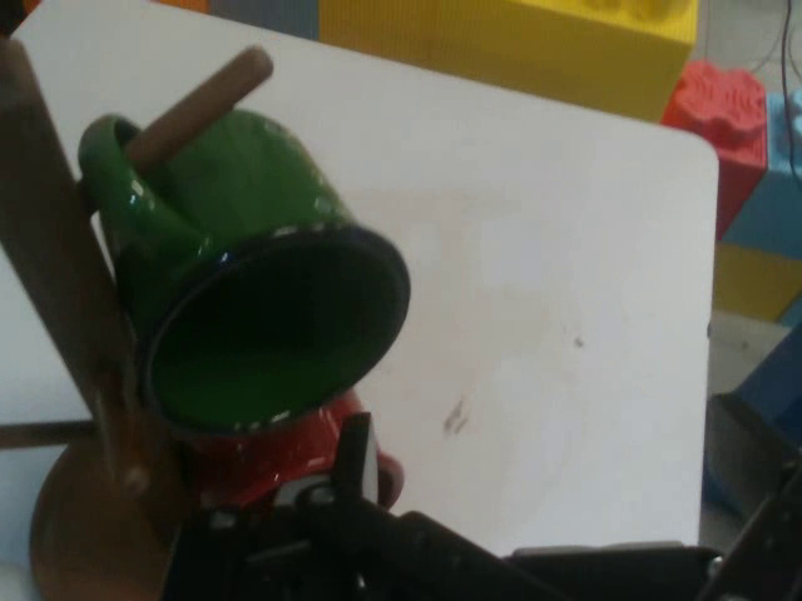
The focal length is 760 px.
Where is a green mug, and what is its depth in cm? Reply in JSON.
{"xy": [263, 301], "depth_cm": 28.8}
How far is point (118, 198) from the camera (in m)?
0.20
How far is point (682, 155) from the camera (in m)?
0.62
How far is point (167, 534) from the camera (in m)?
0.37
